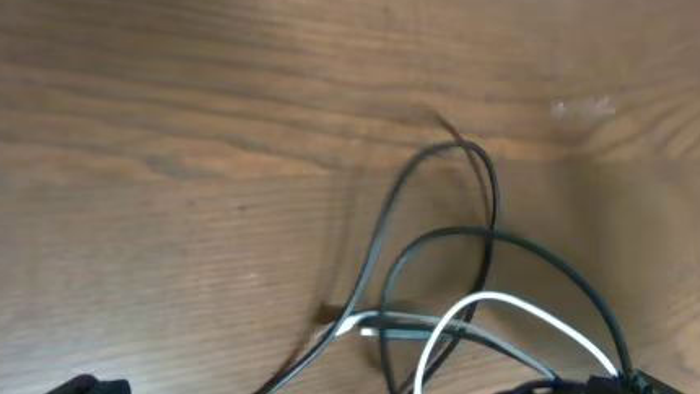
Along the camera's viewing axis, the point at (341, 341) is thirty-one centimetres out.
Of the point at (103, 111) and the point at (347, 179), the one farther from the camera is the point at (347, 179).
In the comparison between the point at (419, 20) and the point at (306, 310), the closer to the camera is the point at (306, 310).
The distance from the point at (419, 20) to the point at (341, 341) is twenty-two centimetres.
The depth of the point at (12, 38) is twenty-four centimetres.
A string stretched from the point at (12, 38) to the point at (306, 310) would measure nineteen centimetres.
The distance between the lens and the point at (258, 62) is thirty centimetres.
